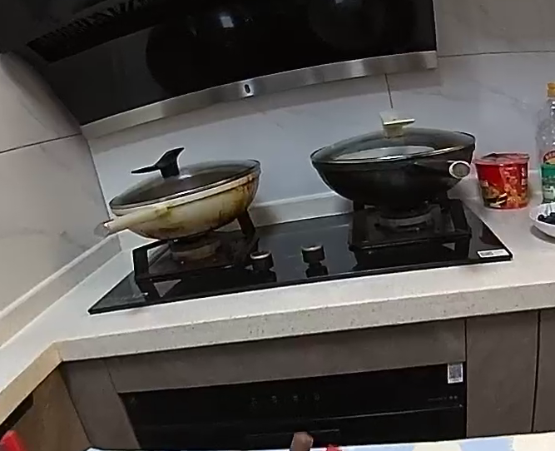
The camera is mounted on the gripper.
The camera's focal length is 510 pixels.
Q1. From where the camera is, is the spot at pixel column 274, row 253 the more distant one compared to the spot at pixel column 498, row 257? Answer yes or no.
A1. Yes

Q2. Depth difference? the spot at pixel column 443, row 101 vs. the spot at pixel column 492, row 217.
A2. 16.7 cm

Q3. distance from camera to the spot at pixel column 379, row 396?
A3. 78.1 cm

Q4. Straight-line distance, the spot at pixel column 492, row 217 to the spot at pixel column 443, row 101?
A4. 33.4 cm

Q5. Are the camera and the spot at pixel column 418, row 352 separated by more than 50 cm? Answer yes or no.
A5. Yes

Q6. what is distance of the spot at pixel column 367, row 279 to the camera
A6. 81.5 cm

